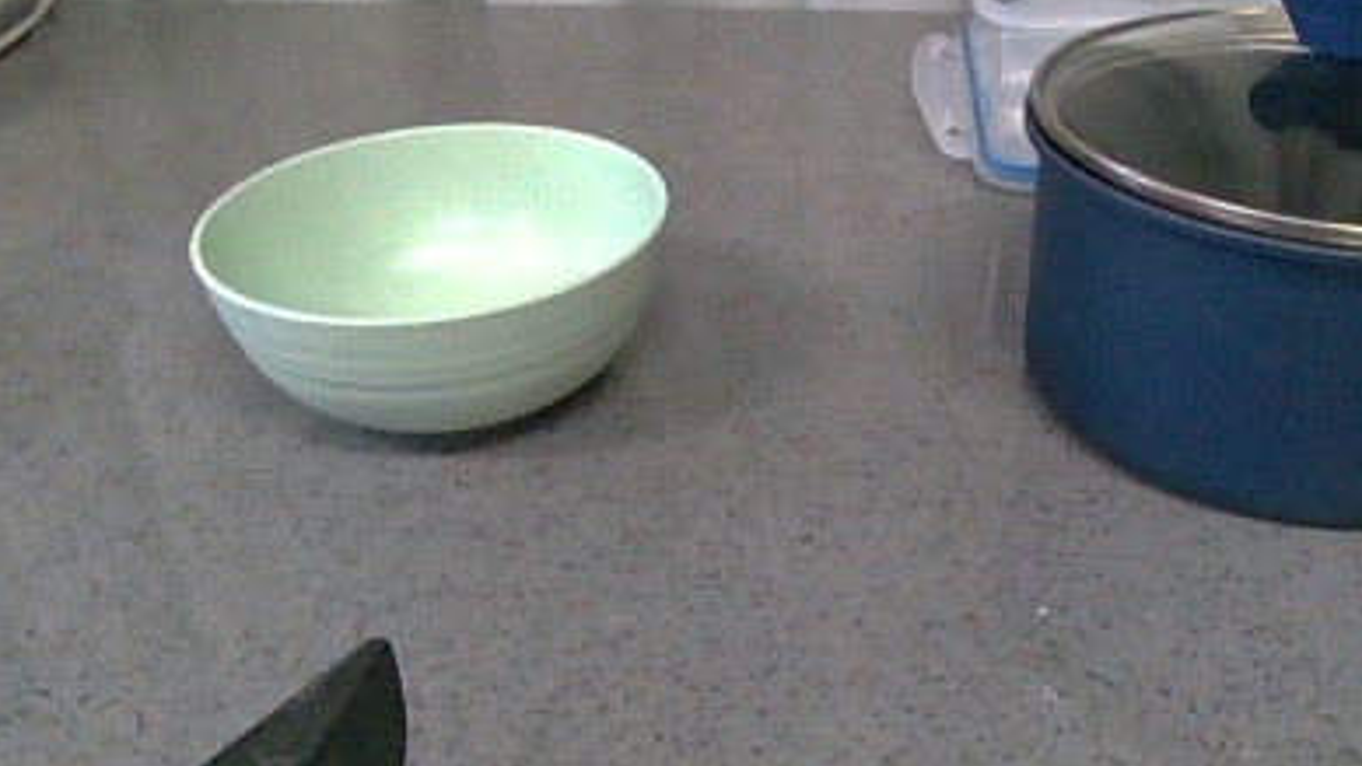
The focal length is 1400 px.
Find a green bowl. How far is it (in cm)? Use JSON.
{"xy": [428, 271], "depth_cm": 46.2}
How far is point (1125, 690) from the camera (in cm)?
31.6
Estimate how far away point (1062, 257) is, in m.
0.385
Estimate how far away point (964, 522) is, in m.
0.370
